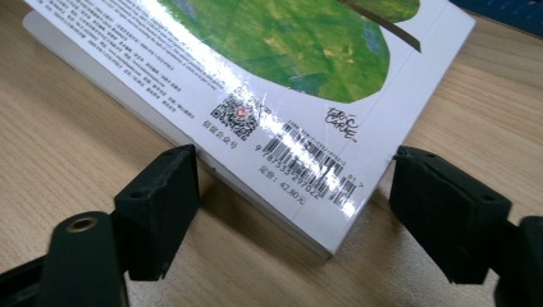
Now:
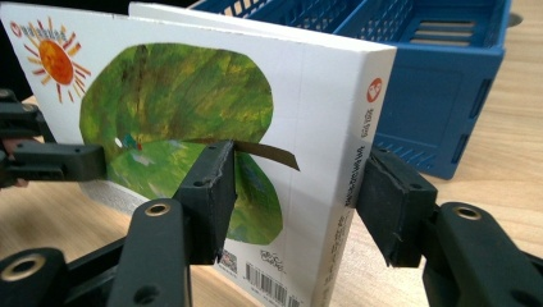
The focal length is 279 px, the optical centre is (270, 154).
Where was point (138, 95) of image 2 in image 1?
out of view
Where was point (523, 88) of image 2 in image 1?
out of view
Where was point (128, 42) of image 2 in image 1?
out of view
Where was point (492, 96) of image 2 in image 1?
out of view
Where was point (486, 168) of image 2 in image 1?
out of view
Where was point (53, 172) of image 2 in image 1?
moved
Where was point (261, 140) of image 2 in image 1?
moved
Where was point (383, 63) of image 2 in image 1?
out of view
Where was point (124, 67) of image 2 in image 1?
out of view
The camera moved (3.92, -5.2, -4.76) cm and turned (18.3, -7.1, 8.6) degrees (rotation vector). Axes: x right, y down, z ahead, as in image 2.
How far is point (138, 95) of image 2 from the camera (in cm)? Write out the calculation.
In image 1: out of view, so can't triangulate
Estimated depth ≈ 11.2 cm
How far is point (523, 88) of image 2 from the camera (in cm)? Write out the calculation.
In image 1: out of view, so can't triangulate
Estimated depth ≈ 23.2 cm
